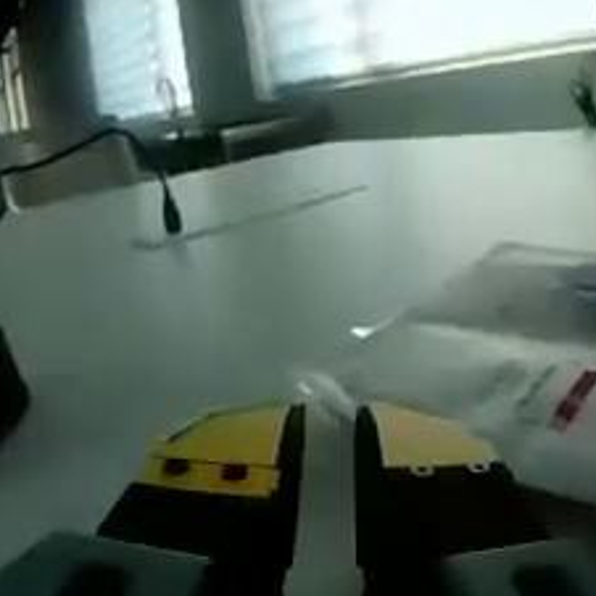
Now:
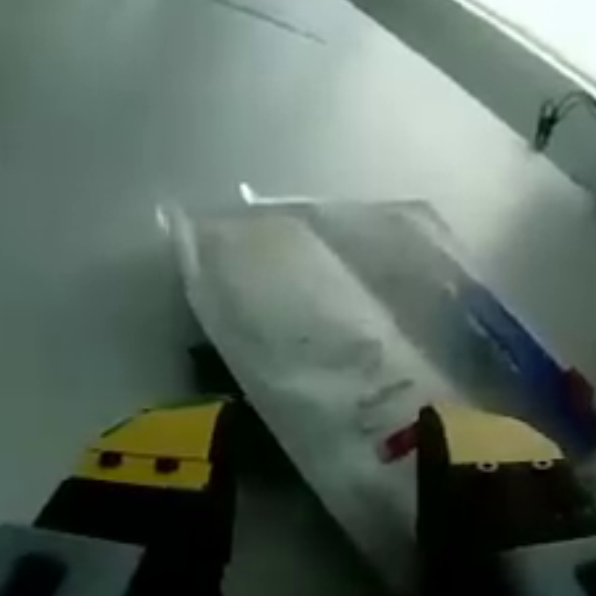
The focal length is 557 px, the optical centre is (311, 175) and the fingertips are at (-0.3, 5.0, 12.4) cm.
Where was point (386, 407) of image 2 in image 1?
[538, 395]
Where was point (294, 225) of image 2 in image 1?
[411, 329]
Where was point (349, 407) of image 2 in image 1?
[511, 412]
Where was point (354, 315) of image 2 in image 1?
[486, 354]
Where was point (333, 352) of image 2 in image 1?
[480, 388]
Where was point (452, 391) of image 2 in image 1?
[588, 352]
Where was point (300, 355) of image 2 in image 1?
[455, 405]
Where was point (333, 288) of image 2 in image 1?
[461, 349]
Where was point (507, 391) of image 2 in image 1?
out of view
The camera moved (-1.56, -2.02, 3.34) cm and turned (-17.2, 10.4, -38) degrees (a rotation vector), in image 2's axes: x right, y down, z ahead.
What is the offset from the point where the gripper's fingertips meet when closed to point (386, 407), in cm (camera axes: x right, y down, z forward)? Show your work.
In image 1: (538, 395)
Lens distortion: too large to triangulate
Depth by eye ≈ 13.9 cm
Right of the camera ≈ 2.0 cm
Down from the camera ≈ 6.2 cm
Offset = (right, down, depth) - fingertips = (2.0, 6.2, 13.9) - (-0.3, 5.0, 12.4) = (2.3, 1.2, 1.5) cm
If I closed now, would that point be between the fingertips? maybe
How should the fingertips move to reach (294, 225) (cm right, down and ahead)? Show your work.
In image 1: (411, 329)
Lens distortion: too large to triangulate
Depth by eye ≈ 19.0 cm
Right of the camera = (x - centre x) × depth / focal length = (294 - 311) × 19.0 / 557 = -0.6 cm
Down from the camera = (y - centre y) × depth / focal length = (225 - 175) × 19.0 / 557 = 1.7 cm
Offset = (right, down, depth) - fingertips = (-0.6, 1.7, 19.0) - (-0.3, 5.0, 12.4) = (-0.3, -3.3, 6.6) cm
If I closed now, would that point be between the fingertips? no
